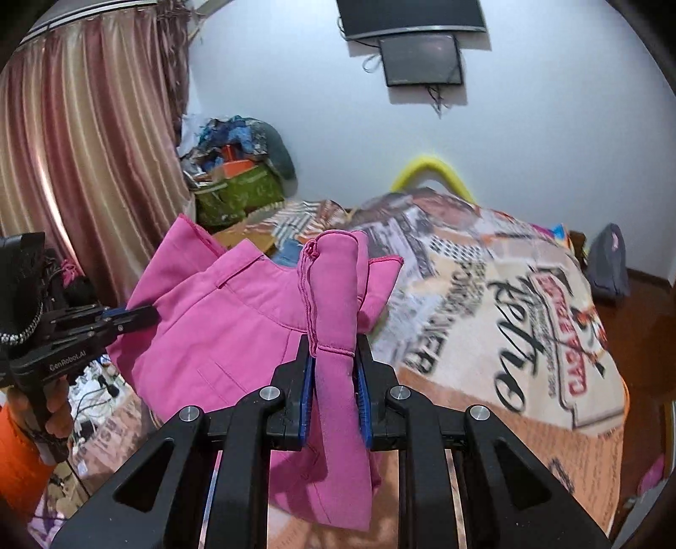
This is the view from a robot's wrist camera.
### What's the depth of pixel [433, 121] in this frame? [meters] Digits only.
1.102

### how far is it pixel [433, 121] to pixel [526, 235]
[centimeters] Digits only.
95.3

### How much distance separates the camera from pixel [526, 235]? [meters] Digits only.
0.485

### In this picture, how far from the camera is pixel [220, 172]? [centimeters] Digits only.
136.8

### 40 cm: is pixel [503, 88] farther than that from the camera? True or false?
true

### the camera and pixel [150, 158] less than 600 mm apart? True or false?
false

